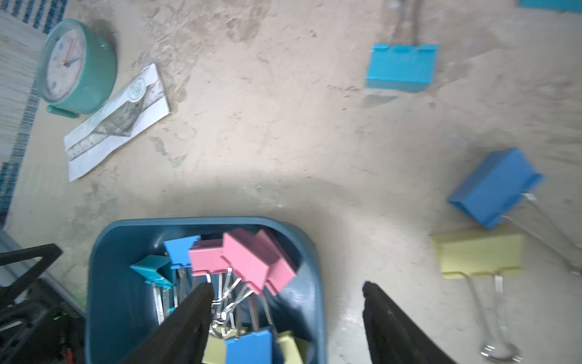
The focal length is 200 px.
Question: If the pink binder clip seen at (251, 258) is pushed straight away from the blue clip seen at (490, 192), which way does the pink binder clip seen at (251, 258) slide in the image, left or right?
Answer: Left

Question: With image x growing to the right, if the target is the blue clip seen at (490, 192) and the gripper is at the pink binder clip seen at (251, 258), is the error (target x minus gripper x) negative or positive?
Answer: Positive

